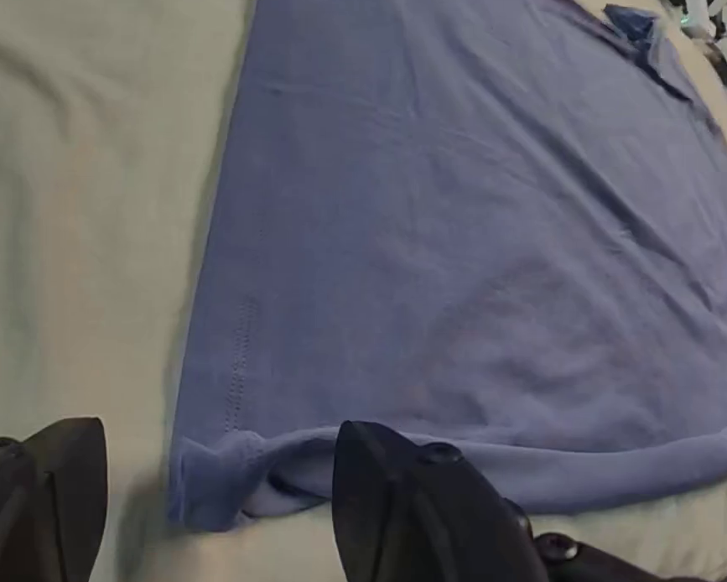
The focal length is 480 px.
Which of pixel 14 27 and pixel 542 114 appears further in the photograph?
pixel 542 114

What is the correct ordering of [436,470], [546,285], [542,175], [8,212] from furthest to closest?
[542,175] > [546,285] > [8,212] > [436,470]

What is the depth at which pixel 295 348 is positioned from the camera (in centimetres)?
16.6

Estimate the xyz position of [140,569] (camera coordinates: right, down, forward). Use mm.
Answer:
(-60, 88, 119)

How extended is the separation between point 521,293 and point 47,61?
0.245 meters

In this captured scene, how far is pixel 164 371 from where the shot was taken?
0.143m

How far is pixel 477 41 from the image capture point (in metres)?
0.307

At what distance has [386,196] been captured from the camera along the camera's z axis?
21.0 cm

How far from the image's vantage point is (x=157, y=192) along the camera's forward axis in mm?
161

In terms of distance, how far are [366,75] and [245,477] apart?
7.95 inches

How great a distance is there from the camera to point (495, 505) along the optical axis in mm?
82

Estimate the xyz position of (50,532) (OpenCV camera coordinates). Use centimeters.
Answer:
(-5.5, 5.0, 7.1)

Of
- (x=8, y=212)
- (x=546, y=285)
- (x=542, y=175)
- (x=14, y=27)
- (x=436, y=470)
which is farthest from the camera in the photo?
(x=542, y=175)

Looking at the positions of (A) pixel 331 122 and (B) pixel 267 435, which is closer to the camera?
(B) pixel 267 435

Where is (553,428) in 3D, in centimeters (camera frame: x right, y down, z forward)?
(9.0, 6.3, 20.9)

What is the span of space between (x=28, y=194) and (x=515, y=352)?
0.211 m

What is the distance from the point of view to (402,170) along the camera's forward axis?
0.725ft

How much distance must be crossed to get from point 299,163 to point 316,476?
0.410 ft

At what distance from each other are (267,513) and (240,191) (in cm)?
12.0

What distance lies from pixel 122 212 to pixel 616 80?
46.9 cm

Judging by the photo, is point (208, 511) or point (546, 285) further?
point (546, 285)

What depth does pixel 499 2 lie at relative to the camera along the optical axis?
360 mm

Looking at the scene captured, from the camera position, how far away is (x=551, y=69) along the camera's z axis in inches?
13.62
